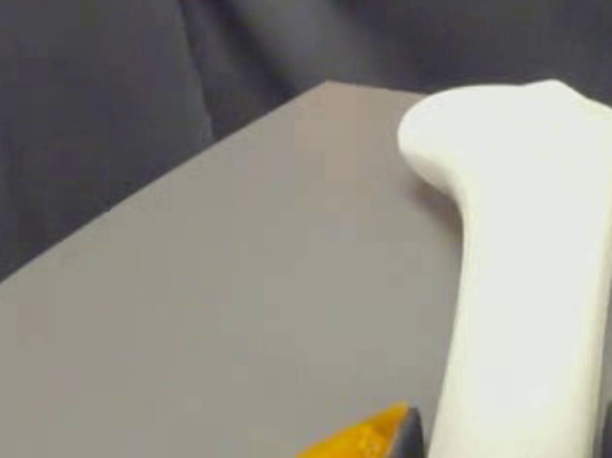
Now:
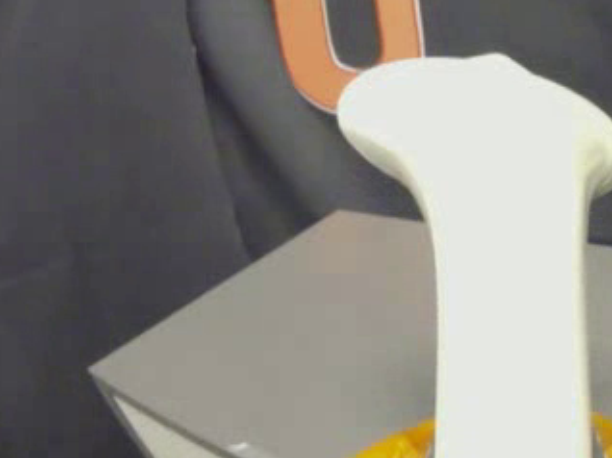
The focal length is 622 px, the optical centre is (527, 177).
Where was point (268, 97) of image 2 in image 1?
out of view
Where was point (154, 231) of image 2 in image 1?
[109, 136]
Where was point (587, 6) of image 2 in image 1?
out of view
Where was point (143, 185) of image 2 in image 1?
[94, 80]
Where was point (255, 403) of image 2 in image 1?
out of view
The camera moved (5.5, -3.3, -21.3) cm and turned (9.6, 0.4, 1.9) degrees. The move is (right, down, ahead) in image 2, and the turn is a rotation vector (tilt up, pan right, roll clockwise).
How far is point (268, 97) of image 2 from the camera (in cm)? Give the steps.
Match in image 1: out of view, so can't triangulate
Depth ≈ 93.0 cm
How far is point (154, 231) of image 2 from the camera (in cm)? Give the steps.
Match in image 1: (109, 136)
Lens distortion: too large to triangulate
Depth ≈ 91.9 cm
